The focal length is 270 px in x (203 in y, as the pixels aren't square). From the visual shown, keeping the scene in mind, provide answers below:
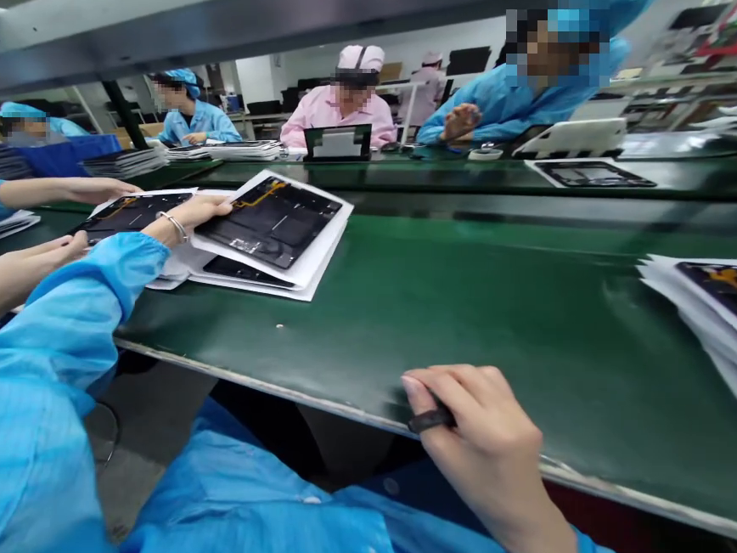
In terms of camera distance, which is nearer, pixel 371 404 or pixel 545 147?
pixel 371 404

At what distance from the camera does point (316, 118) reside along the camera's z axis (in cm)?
121.6

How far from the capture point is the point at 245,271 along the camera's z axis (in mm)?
372

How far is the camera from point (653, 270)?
0.466 m

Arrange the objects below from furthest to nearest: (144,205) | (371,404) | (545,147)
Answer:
(545,147) → (144,205) → (371,404)

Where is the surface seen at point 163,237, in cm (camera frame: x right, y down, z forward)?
(-24.2, -6.3, 26.7)

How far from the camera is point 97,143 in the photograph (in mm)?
843

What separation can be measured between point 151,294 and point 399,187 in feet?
3.461

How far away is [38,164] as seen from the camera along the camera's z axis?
69.9cm

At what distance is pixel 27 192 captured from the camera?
33.3 centimetres

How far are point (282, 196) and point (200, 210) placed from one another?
176 millimetres

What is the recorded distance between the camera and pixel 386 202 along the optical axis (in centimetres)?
163.1

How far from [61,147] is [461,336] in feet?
4.819

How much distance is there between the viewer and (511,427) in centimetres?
20.4

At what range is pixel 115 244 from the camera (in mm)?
210

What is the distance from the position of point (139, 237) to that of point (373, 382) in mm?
320

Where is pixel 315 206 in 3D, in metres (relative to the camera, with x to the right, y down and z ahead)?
(-0.091, -0.163, 0.467)

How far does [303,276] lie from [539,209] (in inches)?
52.71

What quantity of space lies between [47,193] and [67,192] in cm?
3.4

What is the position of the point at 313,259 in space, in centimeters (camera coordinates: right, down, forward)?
(-7.8, -3.3, 38.3)

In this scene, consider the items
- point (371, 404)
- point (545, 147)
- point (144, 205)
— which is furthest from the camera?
point (545, 147)

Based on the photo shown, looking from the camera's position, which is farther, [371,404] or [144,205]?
[144,205]
